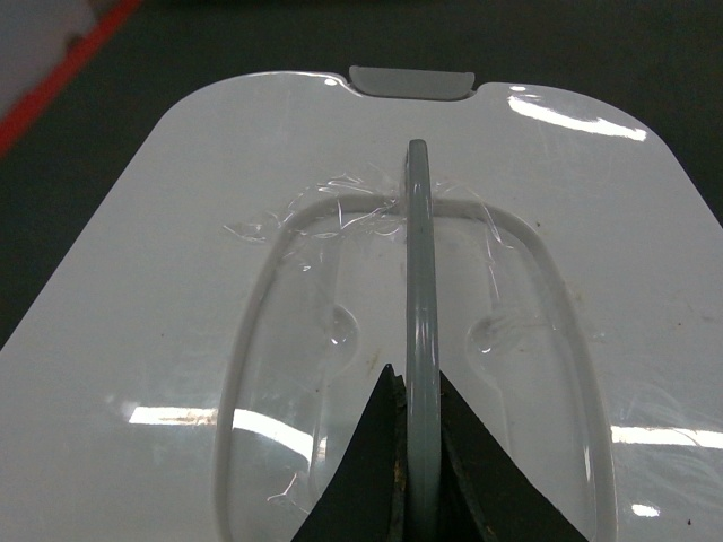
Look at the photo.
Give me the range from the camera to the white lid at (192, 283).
Roughly 14.7 centimeters from the viewpoint.
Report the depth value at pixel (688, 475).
Pixel (688, 475) sits about 11.1 centimeters away.
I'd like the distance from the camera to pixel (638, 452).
11.4 centimeters, roughly.
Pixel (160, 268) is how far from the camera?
Roughly 15.1 centimeters from the viewpoint.
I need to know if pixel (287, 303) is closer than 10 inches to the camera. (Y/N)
Y
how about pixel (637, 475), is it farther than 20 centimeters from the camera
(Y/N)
N
